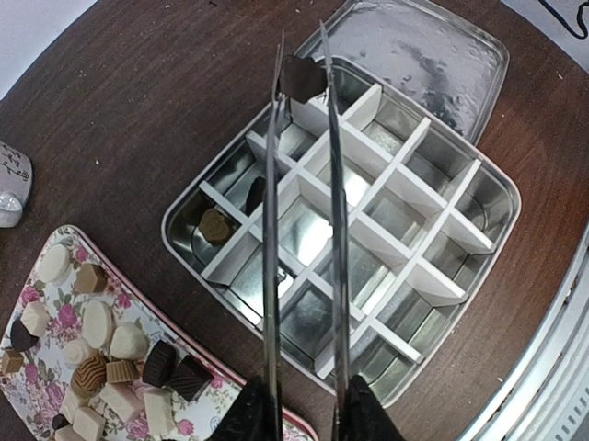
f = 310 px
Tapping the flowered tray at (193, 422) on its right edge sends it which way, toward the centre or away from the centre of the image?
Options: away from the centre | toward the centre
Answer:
away from the centre
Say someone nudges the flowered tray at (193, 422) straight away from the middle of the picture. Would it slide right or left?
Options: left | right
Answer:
left
